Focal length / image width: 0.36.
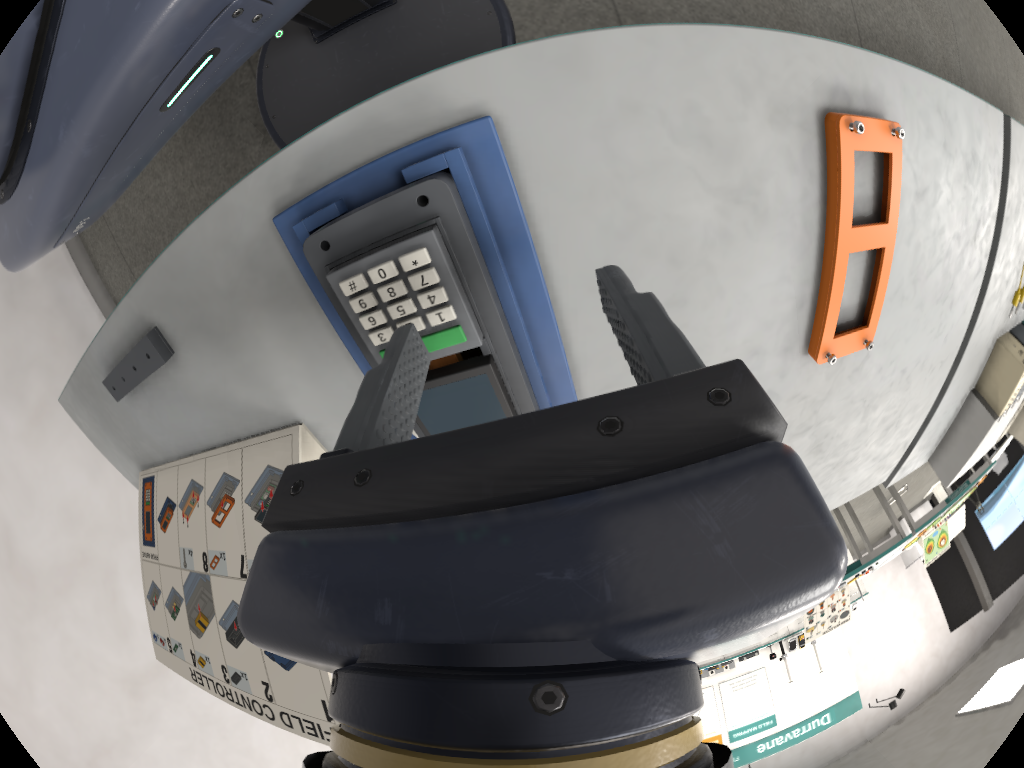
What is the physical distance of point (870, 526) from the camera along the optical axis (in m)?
3.396

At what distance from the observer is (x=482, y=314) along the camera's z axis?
0.623 feet

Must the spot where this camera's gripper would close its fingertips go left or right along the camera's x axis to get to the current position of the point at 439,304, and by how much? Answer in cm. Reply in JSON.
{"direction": "left", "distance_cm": 3.3}

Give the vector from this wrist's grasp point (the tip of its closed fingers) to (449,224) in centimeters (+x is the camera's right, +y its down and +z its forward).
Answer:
(-2.7, -4.5, 0.5)

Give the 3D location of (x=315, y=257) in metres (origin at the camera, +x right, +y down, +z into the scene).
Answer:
(-0.101, -0.065, 0.163)

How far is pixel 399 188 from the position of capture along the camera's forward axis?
167 millimetres

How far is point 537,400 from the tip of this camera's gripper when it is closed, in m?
0.108

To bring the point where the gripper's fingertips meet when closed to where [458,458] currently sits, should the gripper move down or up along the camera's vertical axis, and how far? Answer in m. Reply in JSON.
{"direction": "down", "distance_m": 0.043}

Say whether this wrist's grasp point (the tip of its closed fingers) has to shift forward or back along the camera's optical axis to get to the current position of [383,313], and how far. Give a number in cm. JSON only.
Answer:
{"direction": "forward", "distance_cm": 2.0}

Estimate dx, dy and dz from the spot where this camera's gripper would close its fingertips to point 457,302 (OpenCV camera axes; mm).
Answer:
(-24, -10, 19)

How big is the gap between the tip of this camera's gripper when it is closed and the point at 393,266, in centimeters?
5.8

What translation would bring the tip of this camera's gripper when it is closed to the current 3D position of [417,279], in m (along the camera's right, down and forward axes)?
(-0.042, -0.019, 0.008)

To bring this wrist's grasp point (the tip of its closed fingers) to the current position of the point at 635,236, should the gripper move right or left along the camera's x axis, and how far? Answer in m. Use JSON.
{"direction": "right", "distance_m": 0.075}

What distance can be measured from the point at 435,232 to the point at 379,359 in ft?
0.255

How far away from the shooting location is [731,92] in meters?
0.135

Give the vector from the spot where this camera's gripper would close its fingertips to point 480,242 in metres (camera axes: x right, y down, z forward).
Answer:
(-0.014, -0.044, 0.027)

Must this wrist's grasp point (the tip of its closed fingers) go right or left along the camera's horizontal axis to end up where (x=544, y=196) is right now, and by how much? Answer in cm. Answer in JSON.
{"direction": "right", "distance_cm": 2.0}

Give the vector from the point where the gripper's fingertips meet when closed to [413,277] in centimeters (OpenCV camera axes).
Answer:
(-4.4, -2.0, 0.7)

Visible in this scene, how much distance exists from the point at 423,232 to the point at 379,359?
7.6 cm

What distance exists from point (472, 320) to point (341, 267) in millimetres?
71
